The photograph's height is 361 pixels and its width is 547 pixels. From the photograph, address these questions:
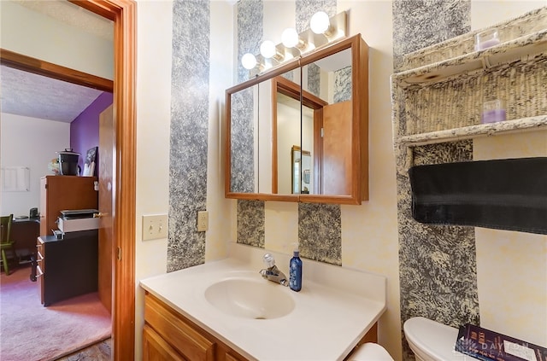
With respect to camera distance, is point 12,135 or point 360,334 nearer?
point 360,334

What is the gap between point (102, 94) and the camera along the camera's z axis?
3.02 metres

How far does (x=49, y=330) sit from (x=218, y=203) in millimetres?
1970

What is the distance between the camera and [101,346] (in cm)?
188

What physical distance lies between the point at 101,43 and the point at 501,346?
10.1 ft

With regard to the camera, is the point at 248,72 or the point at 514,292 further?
the point at 248,72

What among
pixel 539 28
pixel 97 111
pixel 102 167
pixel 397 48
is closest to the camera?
pixel 539 28

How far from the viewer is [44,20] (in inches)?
70.1

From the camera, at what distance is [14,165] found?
4.01 m

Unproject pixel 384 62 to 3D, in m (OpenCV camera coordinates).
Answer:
(0.46, -0.49, 1.00)

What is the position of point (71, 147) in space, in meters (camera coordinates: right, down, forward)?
(-3.58, -0.59, 4.28)

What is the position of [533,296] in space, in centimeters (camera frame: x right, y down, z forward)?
(76, 34, 71)

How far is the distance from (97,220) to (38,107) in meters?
2.27

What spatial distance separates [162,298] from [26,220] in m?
4.33

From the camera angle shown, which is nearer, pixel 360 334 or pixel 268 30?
pixel 360 334

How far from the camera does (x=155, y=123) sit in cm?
127

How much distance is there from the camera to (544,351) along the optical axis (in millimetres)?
664

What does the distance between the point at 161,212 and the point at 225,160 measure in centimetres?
50

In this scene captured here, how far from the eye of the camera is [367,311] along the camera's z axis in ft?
2.95

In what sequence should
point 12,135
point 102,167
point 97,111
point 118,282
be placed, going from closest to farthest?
point 118,282, point 102,167, point 97,111, point 12,135

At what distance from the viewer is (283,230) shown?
132 cm

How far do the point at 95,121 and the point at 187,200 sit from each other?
2810 millimetres

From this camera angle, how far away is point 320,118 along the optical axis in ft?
3.69
